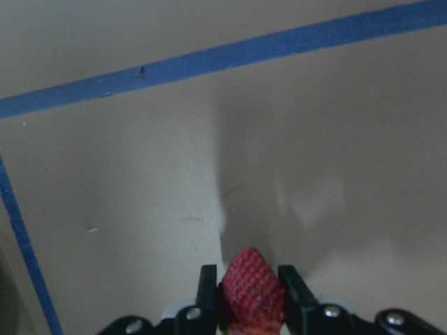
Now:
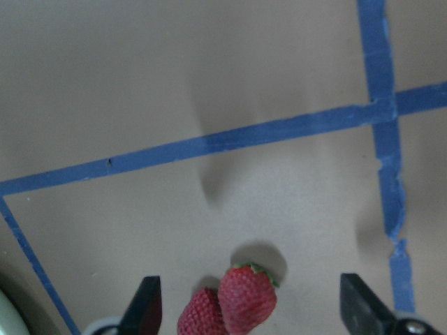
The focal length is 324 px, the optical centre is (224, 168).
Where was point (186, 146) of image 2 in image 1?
[245, 48]
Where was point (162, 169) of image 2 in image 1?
[208, 80]
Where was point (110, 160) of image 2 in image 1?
[142, 68]
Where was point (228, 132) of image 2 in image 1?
[300, 30]
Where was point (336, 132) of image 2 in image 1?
[433, 28]
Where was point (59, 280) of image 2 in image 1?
[43, 240]
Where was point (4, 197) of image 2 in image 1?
out of view
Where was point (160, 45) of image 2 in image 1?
out of view
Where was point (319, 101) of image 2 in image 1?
out of view
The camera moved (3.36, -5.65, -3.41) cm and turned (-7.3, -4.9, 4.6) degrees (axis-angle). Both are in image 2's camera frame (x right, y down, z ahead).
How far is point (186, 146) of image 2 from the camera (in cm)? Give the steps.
Match in image 1: (245, 48)
Lens distortion: small
With the camera's turn undone = (245, 48) rotated by (7.3, 4.9, -4.6) degrees = (263, -5)
Disparity in y = -5 - 146 = -151 px
Pixels from centre = -5 - 168 = -173 px
Depth = (focal length * move down - pixels from centre * move ahead) / disparity = (324 * (-5.65) - (-173) * (-3.41)) / (-151) = (-1830.6 - 589.93) / (-151) = -2420.53 / (-151) = 16.0 cm
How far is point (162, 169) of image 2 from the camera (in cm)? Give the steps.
Match in image 1: (208, 80)
Lens distortion: small
With the camera's turn undone = (208, 80) rotated by (7.3, 4.9, -4.6) degrees = (227, 35)
Disparity in y = 35 - 169 = -134 px
Pixels from centre = 35 - 168 = -133 px
Depth = (focal length * move down - pixels from centre * move ahead) / disparity = (324 * (-5.65) - (-133) * (-3.41)) / (-134) = (-1830.6 - 453.53) / (-134) = -2284.13 / (-134) = 17.0 cm
